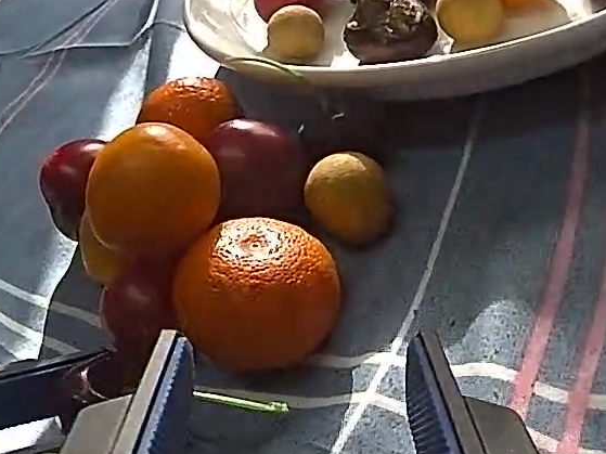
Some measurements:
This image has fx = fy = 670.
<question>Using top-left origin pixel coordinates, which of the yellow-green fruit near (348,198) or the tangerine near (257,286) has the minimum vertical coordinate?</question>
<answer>The yellow-green fruit.</answer>
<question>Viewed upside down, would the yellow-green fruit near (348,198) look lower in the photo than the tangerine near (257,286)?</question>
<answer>Yes.</answer>
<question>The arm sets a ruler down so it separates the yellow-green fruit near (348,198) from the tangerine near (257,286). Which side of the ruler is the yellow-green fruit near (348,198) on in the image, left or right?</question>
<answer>Right.</answer>
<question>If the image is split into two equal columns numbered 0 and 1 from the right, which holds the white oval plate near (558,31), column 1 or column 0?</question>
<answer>Column 0.</answer>
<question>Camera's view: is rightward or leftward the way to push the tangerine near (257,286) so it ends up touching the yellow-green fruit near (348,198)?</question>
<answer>Rightward.</answer>
